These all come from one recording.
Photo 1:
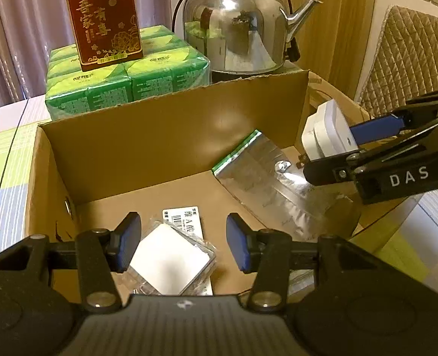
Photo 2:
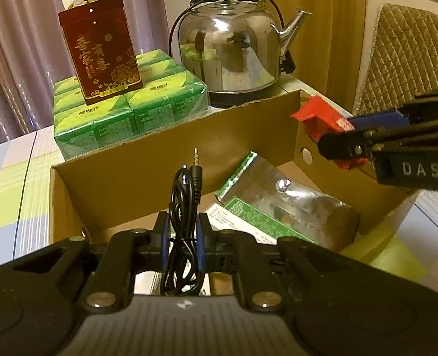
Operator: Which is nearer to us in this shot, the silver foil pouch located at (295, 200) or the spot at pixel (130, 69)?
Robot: the silver foil pouch located at (295, 200)
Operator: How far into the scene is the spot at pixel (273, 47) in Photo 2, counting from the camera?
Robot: about 536 mm
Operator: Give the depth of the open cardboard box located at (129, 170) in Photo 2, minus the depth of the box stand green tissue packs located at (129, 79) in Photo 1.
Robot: -63 mm
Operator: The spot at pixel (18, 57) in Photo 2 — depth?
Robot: about 1001 mm
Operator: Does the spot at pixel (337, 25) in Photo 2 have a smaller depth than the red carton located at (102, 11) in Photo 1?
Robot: no
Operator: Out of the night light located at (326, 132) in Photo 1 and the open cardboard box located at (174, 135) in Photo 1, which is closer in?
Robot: the night light
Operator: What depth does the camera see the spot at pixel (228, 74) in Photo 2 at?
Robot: about 540 mm
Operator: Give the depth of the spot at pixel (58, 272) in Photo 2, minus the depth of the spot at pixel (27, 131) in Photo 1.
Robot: -365 mm
